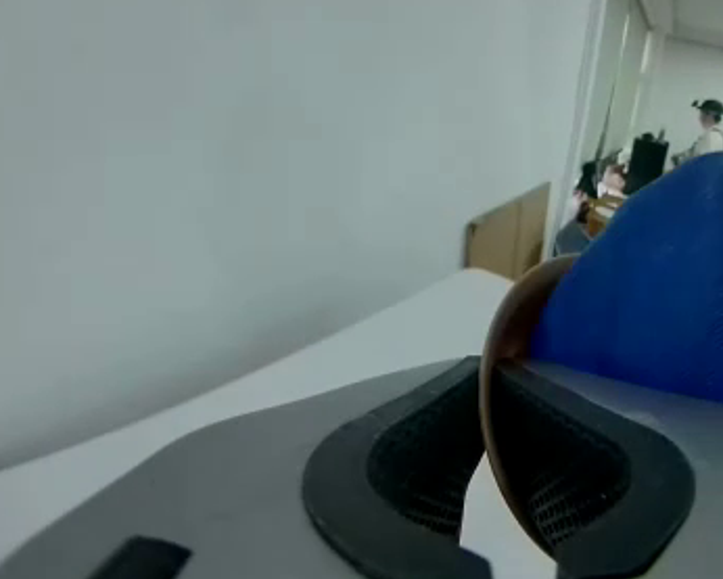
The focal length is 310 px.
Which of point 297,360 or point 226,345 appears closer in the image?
point 297,360

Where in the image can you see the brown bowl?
(502,341)

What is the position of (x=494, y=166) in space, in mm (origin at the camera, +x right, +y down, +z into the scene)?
(361, -343, 785)

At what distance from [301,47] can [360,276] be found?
0.42m

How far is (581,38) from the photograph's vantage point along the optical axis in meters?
0.79

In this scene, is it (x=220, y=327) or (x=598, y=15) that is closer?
(x=220, y=327)

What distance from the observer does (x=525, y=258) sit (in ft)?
3.83

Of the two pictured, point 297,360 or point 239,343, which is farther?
point 239,343

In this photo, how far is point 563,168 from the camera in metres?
1.17

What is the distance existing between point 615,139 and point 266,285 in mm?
3929

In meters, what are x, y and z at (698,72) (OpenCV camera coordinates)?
(4.361, -2.772, 1.905)

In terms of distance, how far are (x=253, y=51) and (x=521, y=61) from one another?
72.1 cm

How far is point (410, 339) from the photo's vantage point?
462 millimetres

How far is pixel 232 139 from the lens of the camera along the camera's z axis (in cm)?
38.2

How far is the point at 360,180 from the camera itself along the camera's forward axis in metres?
0.54

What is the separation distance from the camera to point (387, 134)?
519mm

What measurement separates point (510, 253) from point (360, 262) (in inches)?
26.81

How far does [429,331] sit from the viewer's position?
18.41 inches
